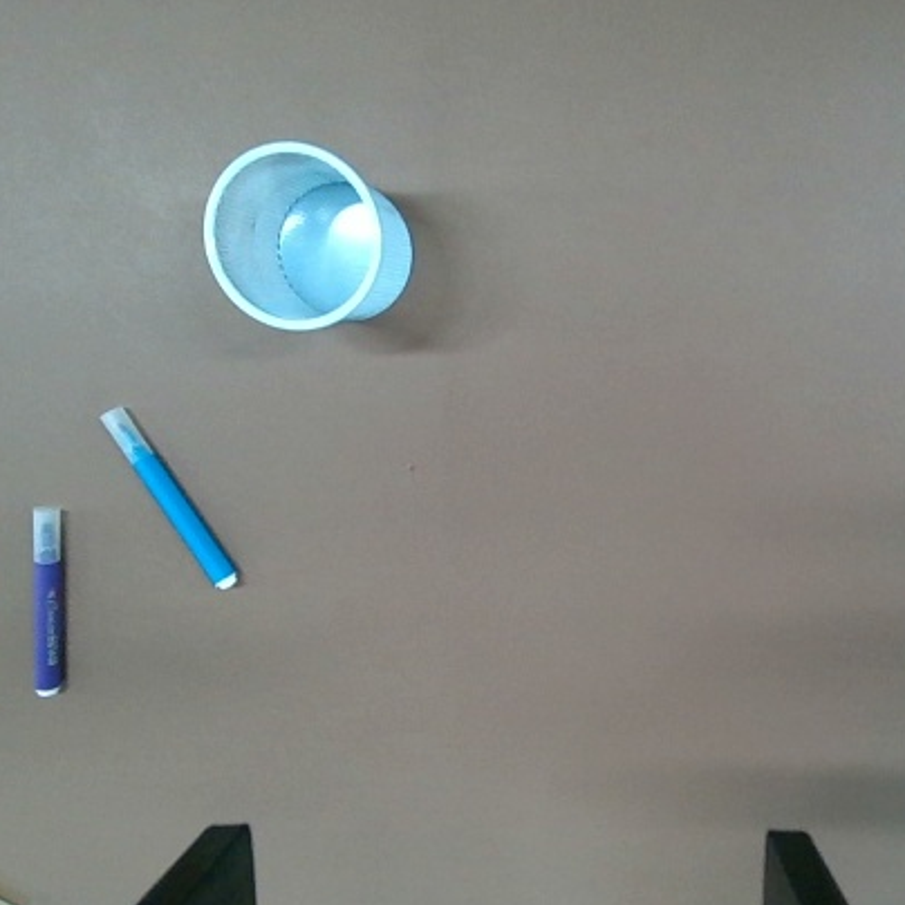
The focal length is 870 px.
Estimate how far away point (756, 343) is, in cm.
53.3
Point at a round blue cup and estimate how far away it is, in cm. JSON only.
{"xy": [310, 247], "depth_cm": 51.8}
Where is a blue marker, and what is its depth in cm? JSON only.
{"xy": [164, 489], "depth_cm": 55.1}
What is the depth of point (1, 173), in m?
0.513
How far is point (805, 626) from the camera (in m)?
0.578
